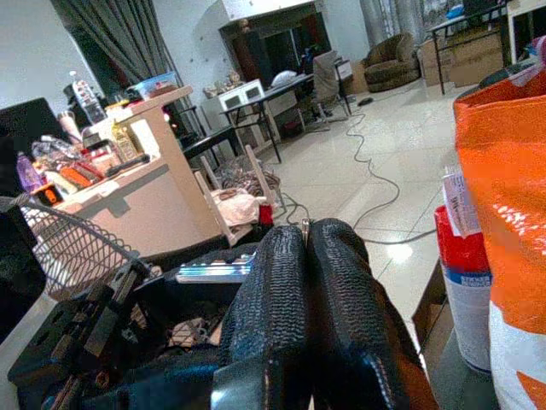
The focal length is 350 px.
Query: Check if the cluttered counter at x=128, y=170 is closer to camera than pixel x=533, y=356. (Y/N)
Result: N.
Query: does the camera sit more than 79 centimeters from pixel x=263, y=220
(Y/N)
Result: Y.
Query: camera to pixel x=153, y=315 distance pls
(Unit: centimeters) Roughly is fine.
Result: I'd say 15 centimeters.
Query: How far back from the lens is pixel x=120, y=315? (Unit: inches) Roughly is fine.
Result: The camera is 5 inches from pixel x=120, y=315.
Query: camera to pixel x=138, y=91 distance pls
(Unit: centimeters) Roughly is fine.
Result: Maybe 124 centimeters.
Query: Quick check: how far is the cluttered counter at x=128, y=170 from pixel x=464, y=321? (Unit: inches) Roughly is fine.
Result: Best guess: 44 inches.
